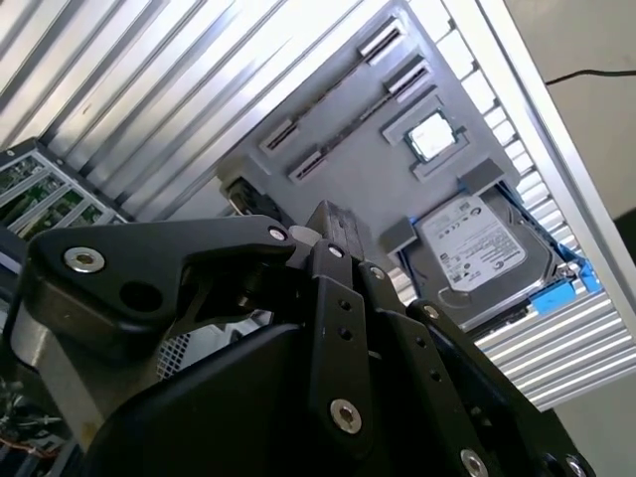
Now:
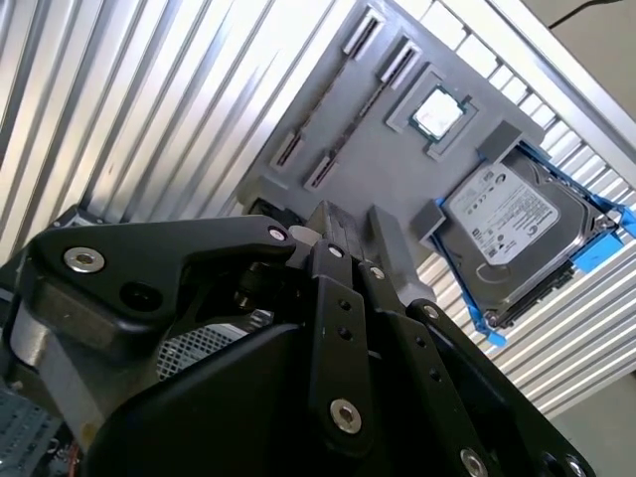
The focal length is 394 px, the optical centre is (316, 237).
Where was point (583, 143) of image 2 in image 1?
[550, 196]
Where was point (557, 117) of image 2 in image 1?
[534, 167]
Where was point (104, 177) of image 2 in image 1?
[76, 116]
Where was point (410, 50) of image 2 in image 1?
[423, 69]
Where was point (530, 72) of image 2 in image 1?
[521, 119]
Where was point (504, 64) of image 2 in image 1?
[500, 106]
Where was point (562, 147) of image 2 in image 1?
[532, 195]
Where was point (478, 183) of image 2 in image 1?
[454, 211]
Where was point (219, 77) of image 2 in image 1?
[228, 43]
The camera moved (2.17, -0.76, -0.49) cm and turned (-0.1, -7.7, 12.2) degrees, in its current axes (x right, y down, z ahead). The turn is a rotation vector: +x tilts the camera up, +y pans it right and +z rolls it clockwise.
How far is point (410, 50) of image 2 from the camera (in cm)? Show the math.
In image 1: (423, 69)
Lens distortion: small
Without the rotation = (423, 69) rotated by (0.1, 7.7, -12.2) degrees = (442, 36)
Disparity in x = 442 − 410 = 32 px
Pixels from centre = 442 − 316 = 126 px
Depth = (focal length × move right − pixels from centre × move ahead) ÷ disparity = (394 × 2.17 − 126 × (-0.49)) ÷ 32 = (854.98 − (-61.74)) ÷ 32 = 916.72 ÷ 32 = 28.6 cm
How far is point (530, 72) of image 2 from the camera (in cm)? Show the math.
In image 1: (521, 119)
Lens distortion: small
Without the rotation = (521, 119) rotated by (0.1, 7.7, -12.2) degrees = (560, 59)
Disparity in x = 560 − 530 = 30 px
Pixels from centre = 560 − 316 = 244 px
Depth = (focal length × move right − pixels from centre × move ahead) ÷ disparity = (394 × 2.17 − 244 × (-0.49)) ÷ 30 = (854.98 − (-119.56)) ÷ 30 = 974.54 ÷ 30 = 32.5 cm
